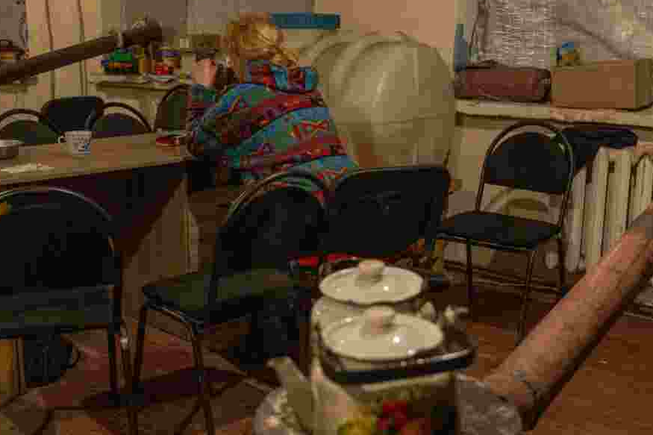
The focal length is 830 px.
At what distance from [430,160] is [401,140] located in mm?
234

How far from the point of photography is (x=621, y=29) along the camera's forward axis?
3.50m

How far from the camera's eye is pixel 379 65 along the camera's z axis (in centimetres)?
343

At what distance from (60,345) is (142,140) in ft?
2.78

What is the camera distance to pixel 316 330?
662mm

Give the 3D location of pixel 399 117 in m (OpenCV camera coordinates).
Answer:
(0.30, -0.41, 3.41)

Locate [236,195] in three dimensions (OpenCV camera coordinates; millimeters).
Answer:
(-340, -81, 3138)

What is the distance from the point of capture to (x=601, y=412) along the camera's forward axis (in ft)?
8.34

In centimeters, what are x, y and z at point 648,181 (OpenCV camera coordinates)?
(124, -14, 321)

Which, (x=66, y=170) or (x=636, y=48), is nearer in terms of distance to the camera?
(x=66, y=170)

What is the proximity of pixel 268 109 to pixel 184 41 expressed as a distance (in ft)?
7.24

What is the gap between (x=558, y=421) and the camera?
2485 millimetres

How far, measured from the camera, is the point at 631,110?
3358 millimetres

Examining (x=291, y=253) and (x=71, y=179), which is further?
(x=71, y=179)

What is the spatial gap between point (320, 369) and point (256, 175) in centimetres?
213

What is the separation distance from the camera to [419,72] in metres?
3.51

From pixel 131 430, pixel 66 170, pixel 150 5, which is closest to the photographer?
pixel 131 430

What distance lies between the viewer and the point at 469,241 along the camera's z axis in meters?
3.08

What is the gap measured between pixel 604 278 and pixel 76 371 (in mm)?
2354

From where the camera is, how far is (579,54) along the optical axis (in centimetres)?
359

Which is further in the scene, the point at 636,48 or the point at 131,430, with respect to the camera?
the point at 636,48

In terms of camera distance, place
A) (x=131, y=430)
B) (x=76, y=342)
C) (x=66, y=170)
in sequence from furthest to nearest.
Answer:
(x=76, y=342) > (x=66, y=170) > (x=131, y=430)

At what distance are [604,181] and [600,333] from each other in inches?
106
